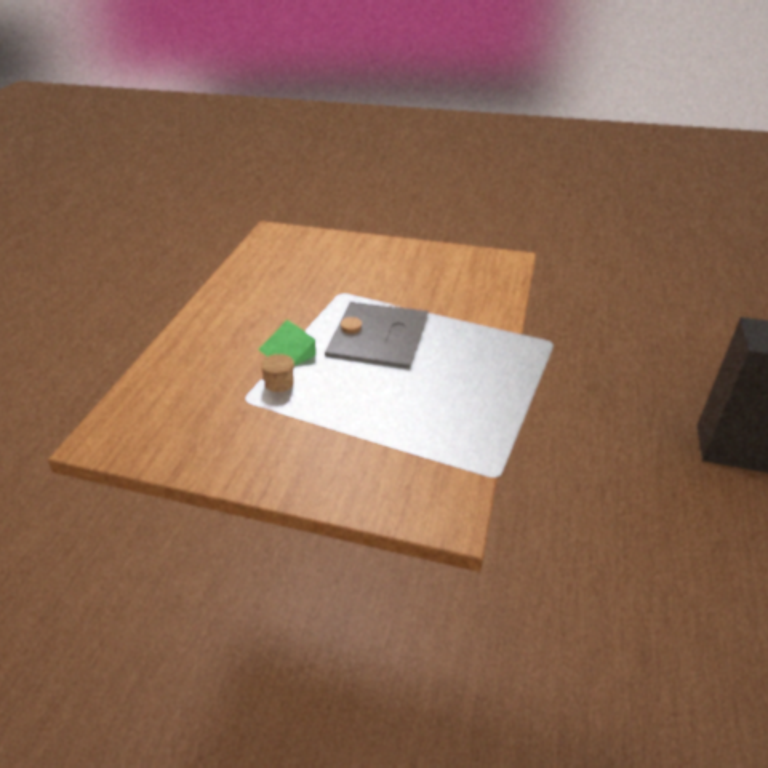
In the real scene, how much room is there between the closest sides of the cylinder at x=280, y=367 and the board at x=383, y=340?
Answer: 8 centimetres.
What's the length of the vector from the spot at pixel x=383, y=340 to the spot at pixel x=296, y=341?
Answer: 15 centimetres.
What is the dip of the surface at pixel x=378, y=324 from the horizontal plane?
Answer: 0°.
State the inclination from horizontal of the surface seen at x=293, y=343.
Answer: 26°.
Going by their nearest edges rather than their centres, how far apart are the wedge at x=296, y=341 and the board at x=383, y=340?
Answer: 1 centimetre.
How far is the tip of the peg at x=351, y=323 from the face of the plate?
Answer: 1 centimetre.
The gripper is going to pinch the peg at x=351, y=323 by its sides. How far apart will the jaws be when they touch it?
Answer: 4 centimetres.
